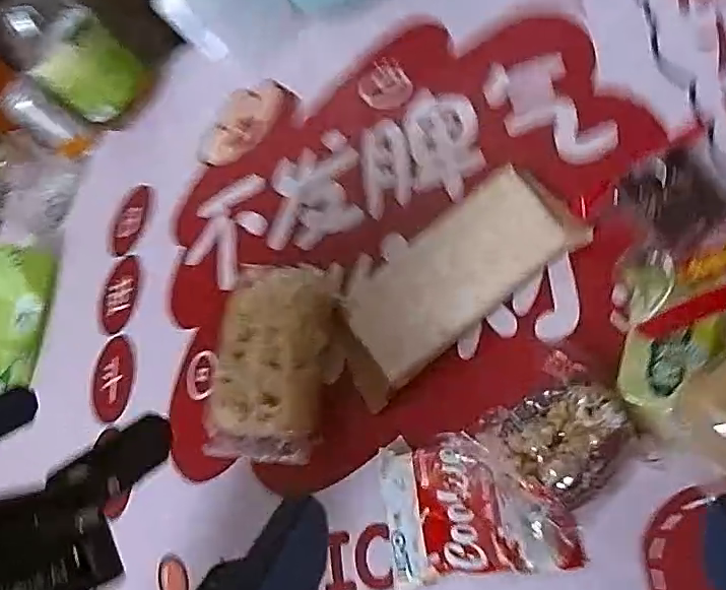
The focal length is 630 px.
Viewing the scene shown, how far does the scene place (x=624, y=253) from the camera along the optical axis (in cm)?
24.3

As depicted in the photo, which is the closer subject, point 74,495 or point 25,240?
point 74,495

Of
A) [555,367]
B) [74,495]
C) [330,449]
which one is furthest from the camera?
[330,449]

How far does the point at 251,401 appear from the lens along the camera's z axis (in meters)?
0.31

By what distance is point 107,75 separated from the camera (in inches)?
20.08

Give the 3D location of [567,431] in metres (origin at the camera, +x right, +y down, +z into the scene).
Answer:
(0.074, 0.050, 0.217)

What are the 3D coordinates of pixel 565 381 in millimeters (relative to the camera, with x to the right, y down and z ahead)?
(77, 33, 226)

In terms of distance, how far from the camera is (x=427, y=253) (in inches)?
11.84

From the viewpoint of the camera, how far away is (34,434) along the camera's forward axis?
463 millimetres

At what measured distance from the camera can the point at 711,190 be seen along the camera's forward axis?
0.766 ft

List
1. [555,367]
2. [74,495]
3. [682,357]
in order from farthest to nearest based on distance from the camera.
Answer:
[555,367] > [682,357] > [74,495]

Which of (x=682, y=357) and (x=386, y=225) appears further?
(x=386, y=225)

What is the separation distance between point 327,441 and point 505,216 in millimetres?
140

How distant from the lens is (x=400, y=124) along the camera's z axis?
0.37m

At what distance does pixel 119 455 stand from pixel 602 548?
183 mm

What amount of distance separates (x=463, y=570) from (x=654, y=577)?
78mm

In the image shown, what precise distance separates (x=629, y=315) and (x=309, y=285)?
157mm

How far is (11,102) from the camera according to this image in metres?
0.52

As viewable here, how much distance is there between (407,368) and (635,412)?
10.6 cm

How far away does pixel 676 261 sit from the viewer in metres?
0.23

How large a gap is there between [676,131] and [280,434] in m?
0.24

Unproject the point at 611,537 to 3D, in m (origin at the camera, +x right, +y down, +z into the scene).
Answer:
(0.096, 0.097, 0.218)

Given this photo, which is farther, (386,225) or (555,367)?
(386,225)
